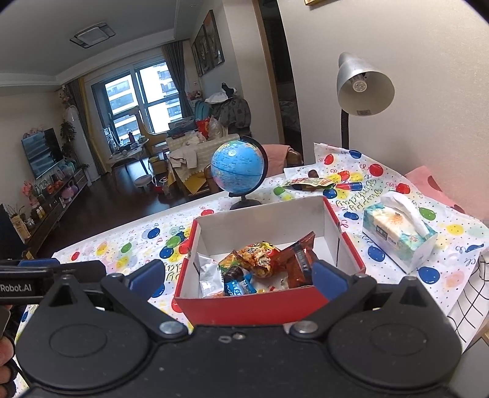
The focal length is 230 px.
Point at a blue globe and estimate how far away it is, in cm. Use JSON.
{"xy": [237, 163], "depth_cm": 53.5}
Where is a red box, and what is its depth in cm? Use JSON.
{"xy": [281, 223], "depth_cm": 48.6}
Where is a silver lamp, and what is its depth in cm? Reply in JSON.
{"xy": [365, 91], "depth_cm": 42.2}
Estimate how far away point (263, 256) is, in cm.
40.6
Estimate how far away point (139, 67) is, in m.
3.828
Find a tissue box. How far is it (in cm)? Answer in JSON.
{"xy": [386, 226], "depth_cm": 38.4}
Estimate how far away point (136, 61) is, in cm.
371.5
